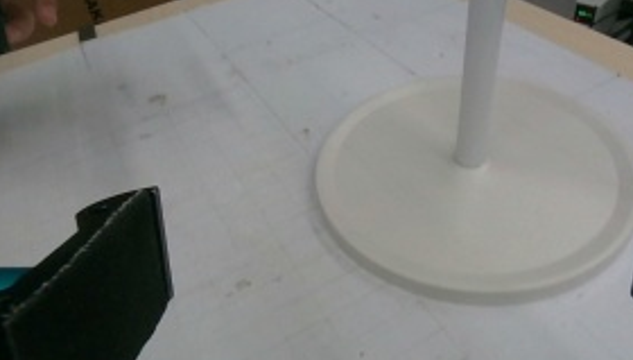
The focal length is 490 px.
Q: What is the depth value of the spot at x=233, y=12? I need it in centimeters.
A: 58.3
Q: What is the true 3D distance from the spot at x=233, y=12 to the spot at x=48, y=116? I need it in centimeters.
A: 23.4
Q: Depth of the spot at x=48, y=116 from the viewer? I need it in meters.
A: 0.467
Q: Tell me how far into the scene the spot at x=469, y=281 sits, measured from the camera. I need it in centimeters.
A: 25.4
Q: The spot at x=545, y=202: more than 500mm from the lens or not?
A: nope
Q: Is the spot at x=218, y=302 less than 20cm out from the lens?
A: nope
